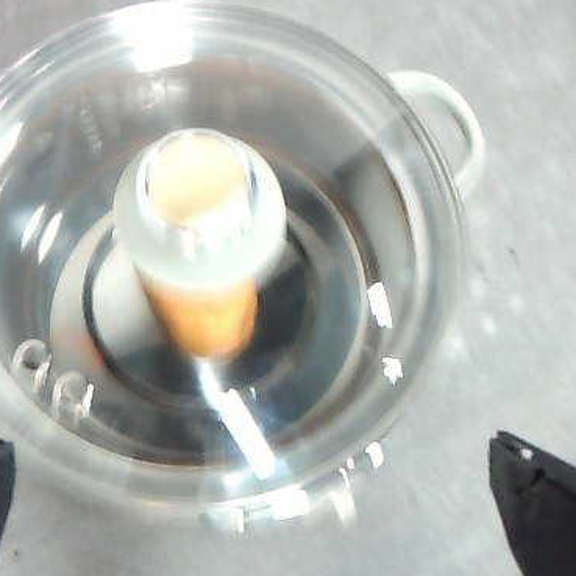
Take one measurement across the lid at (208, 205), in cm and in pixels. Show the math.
Physical size: about 24.0 cm
Endpoints: (79, 482), (294, 24)
Apparent size = sqrt((294 - 79)^2 + (482 - 24)^2) = 506 px
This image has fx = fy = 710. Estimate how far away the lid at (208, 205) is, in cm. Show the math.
Distance from the camera = focal length * physical size / apparent size = 710 * 24.0 / 506 = 33.7 cm
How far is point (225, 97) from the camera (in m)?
0.372
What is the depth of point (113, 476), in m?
0.296
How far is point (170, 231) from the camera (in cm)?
26.9
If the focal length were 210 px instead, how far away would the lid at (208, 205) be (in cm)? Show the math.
Distance from the camera = focal length * physical size / apparent size = 210 * 24.0 / 506 = 10.0 cm
